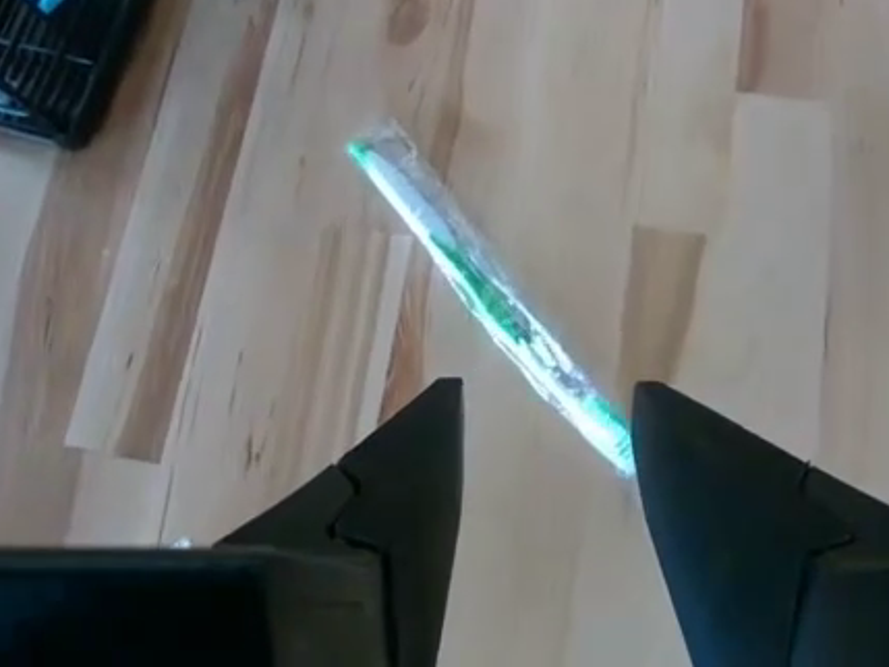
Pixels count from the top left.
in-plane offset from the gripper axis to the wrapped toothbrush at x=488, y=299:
0.8 cm to the left, then 3.9 cm down
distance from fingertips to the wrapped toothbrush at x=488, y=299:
16.9 cm
